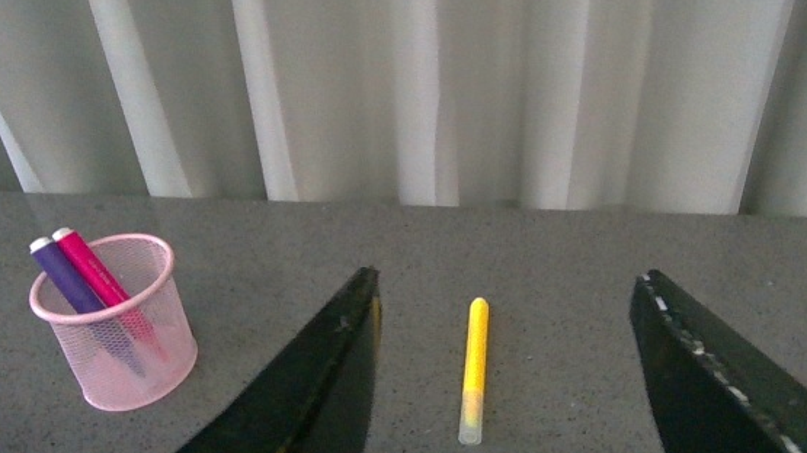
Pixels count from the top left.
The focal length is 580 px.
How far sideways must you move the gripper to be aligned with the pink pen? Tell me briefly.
Maybe 26.0 centimeters left.
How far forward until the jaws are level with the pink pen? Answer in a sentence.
That'd be 23.0 centimeters.
